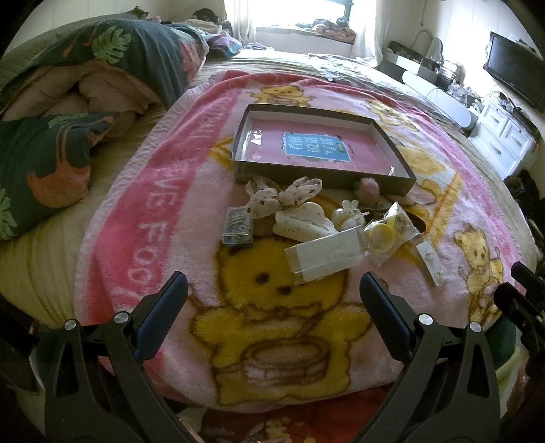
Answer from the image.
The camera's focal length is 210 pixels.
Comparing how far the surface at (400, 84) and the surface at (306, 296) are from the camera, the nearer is the surface at (306, 296).
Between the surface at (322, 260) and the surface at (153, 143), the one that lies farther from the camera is the surface at (153, 143).
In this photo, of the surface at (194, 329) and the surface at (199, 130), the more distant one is the surface at (199, 130).
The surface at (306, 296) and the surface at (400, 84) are 163.5 centimeters apart.
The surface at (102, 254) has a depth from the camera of 19.4 centimeters.
